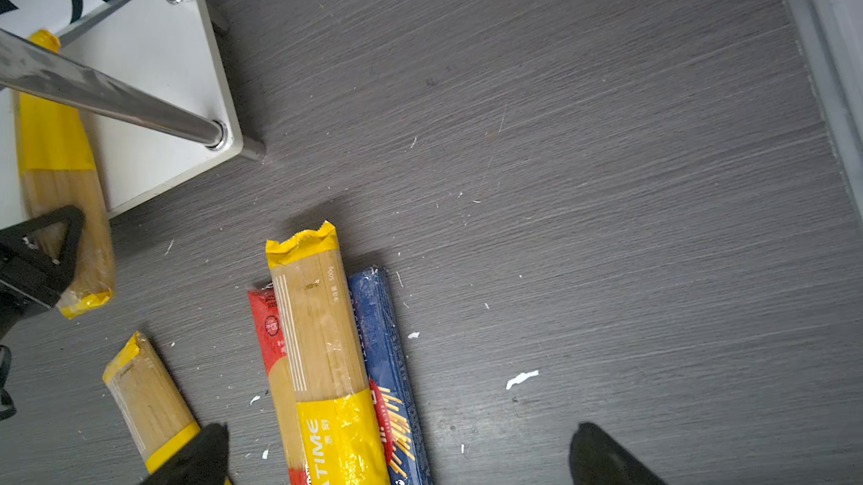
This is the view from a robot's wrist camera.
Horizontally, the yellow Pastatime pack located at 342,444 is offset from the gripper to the left.
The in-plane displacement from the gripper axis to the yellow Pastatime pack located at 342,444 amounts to 0.065 m to the left and 0.223 m down.
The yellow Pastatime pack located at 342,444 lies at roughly 0.333 m from the camera.
